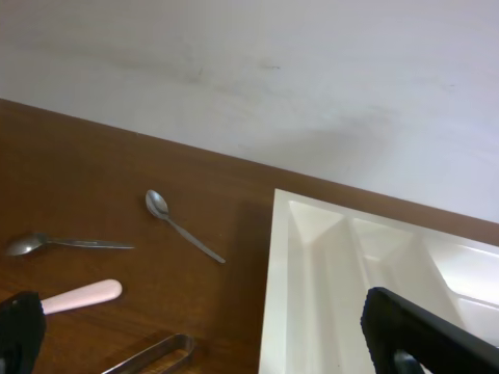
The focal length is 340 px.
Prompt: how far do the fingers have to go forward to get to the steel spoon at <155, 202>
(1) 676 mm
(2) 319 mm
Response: 2

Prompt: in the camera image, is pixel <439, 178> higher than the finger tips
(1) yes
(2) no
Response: 1

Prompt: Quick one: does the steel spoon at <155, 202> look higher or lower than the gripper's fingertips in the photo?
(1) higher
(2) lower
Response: 1

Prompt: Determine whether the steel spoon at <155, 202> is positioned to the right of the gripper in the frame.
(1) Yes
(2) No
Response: 2

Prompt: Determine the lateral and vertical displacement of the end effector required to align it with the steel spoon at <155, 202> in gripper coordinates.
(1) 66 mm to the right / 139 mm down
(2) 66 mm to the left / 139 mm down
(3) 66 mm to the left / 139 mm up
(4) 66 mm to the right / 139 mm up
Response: 2

